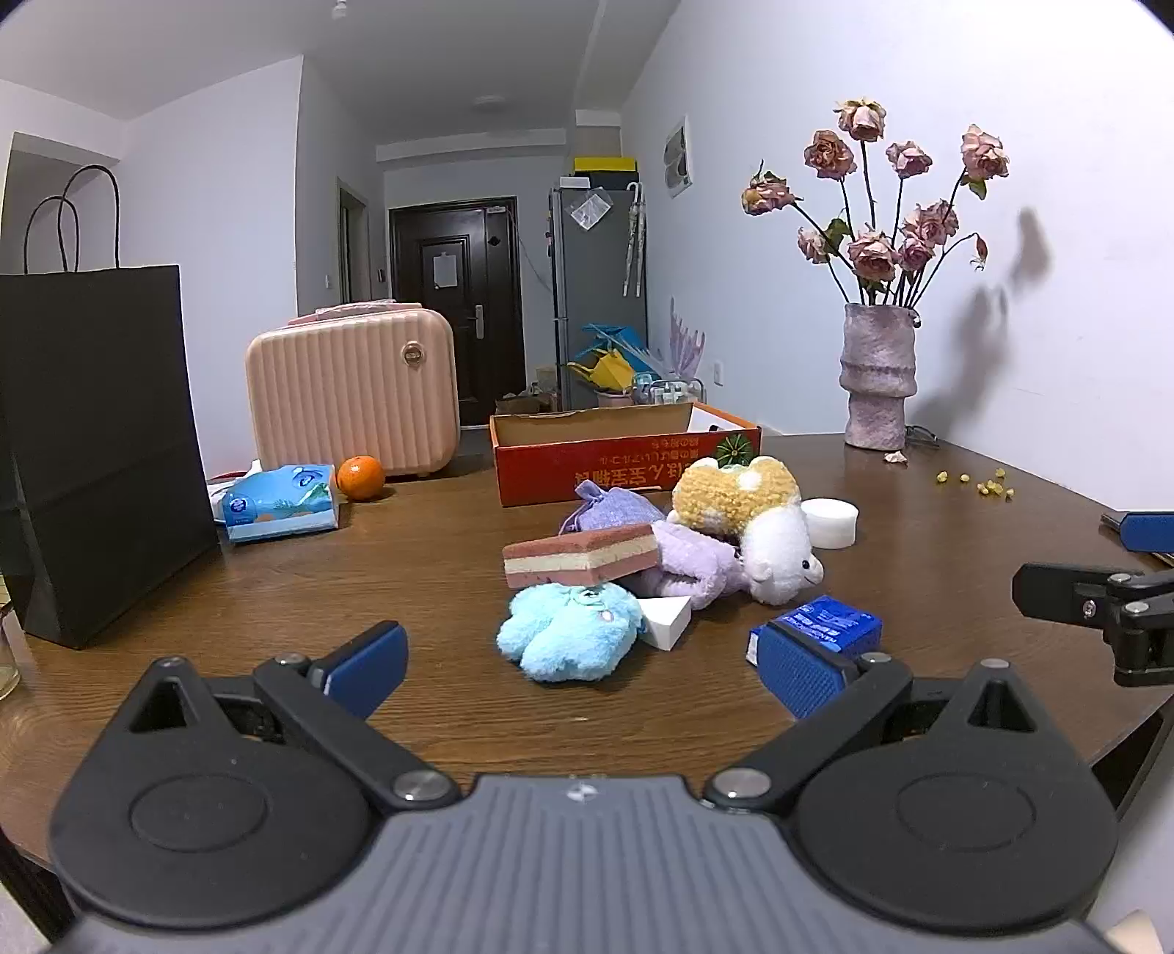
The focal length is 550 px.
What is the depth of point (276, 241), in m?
2.360
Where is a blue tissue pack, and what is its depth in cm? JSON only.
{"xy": [829, 624], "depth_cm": 30.5}
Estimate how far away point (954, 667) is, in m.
0.282
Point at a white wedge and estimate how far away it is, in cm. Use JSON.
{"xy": [668, 621], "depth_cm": 33.9}
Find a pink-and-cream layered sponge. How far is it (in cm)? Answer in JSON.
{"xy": [579, 561], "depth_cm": 35.1}
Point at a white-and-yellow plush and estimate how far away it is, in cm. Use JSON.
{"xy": [756, 525], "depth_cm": 39.6}
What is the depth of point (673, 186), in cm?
233.3
